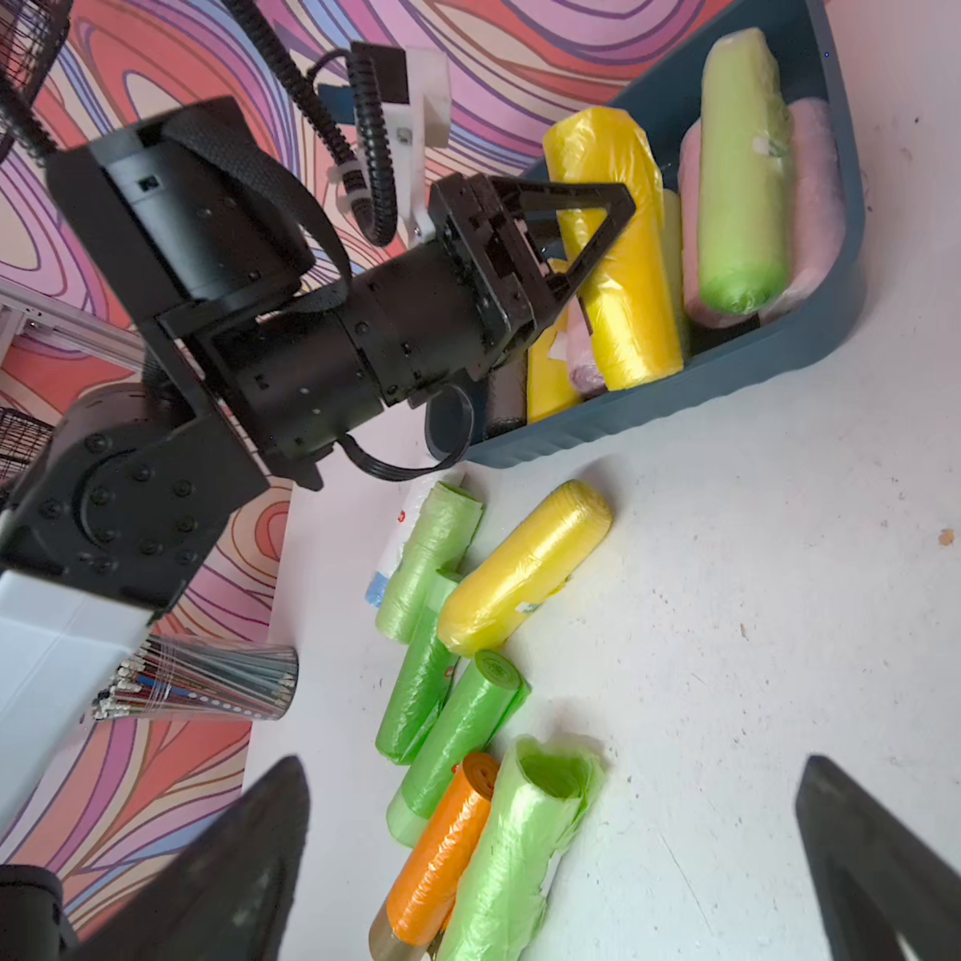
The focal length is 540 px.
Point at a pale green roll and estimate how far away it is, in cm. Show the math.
Position in the image: (745, 122)
Opposite edges: (701, 169), (793, 172)
Span in pixels = sqrt((793 - 701)^2 + (172 - 169)^2) = 92 px
True span ≈ 5.0 cm
Distance from the camera = focal length * true span / span in pixels = 540 * 5.0 / 92 = 29.3 cm
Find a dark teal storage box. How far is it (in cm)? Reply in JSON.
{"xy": [761, 351], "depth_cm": 28.9}
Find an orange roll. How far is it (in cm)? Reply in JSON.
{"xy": [420, 902], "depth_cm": 37.3}
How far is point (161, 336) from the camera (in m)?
0.197
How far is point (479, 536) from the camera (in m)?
0.505
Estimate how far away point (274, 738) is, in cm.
66.0
